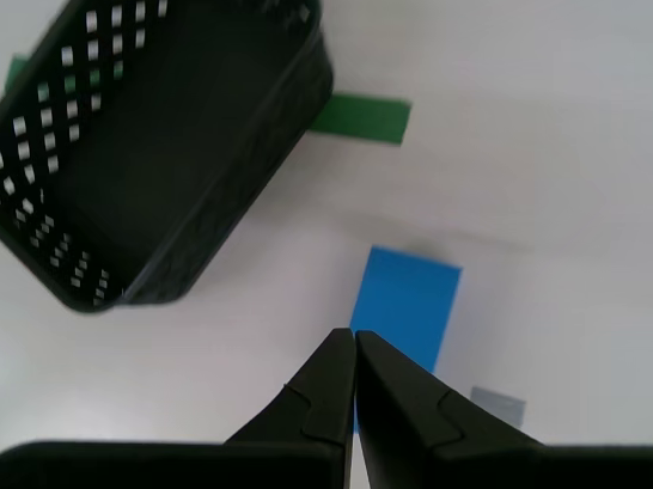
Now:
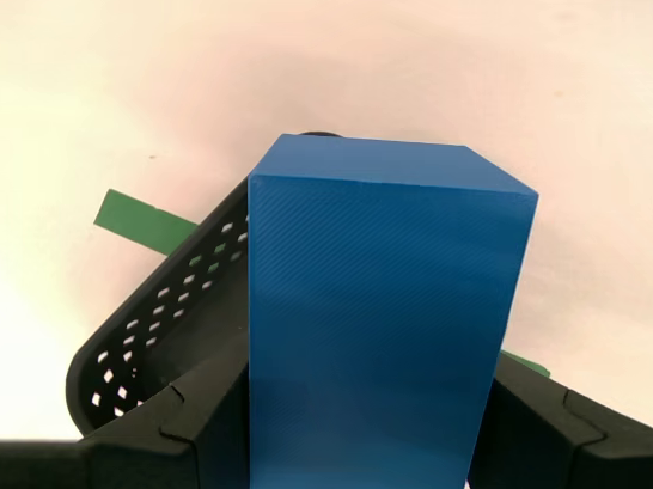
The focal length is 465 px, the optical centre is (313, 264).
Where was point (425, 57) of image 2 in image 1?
out of view
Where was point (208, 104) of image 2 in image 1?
out of view
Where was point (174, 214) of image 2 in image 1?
hidden
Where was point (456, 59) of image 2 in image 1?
out of view
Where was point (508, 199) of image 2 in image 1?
moved
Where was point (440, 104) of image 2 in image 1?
out of view
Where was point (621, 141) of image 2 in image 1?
out of view
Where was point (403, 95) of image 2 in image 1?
out of view
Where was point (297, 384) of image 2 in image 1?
moved
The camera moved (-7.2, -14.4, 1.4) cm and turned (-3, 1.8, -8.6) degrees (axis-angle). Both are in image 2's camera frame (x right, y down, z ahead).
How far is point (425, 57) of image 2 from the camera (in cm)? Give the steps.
Same point in image 1: out of view, so can't triangulate
Estimated depth ≈ 26.5 cm
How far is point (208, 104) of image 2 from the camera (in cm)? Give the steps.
Same point in image 1: out of view, so can't triangulate
Estimated depth ≈ 28.9 cm
